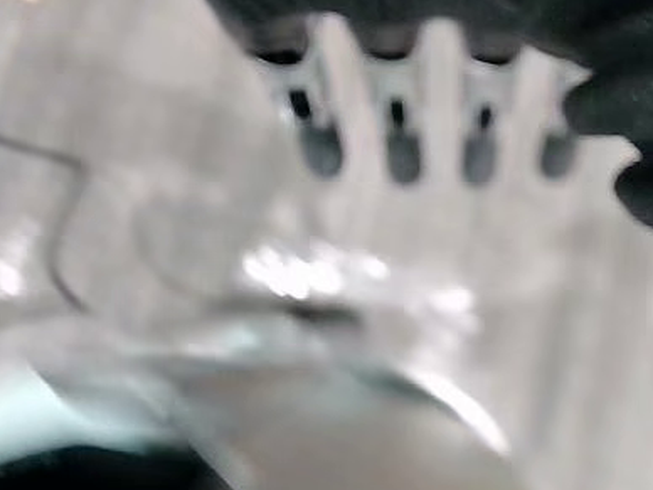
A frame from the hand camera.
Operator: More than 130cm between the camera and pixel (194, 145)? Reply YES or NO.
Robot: NO
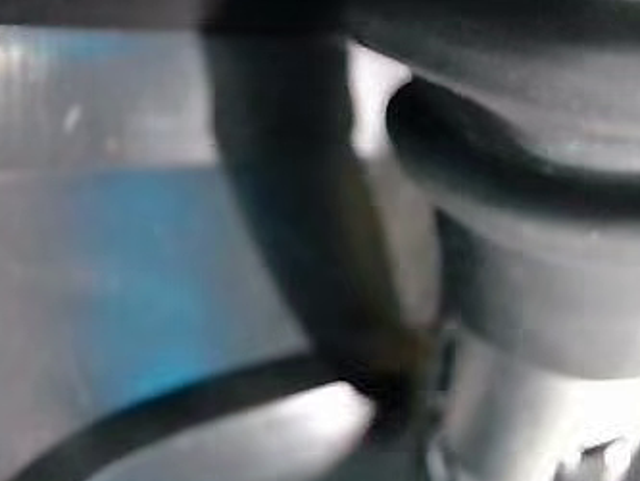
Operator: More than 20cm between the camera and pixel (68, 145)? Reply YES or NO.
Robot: NO
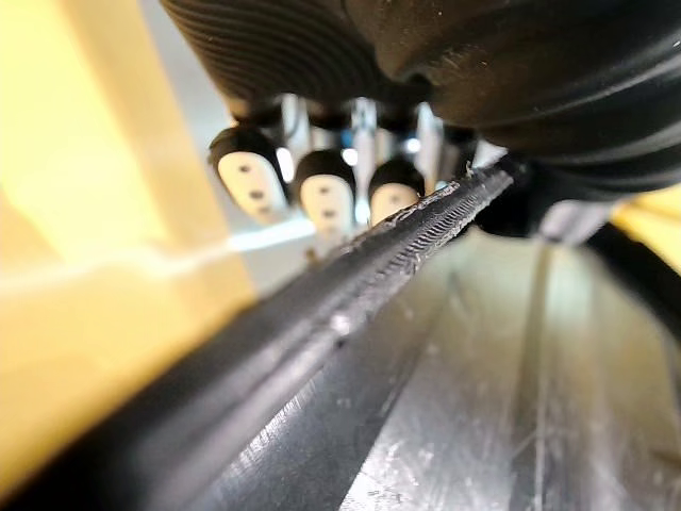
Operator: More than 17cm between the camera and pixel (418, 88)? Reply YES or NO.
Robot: NO
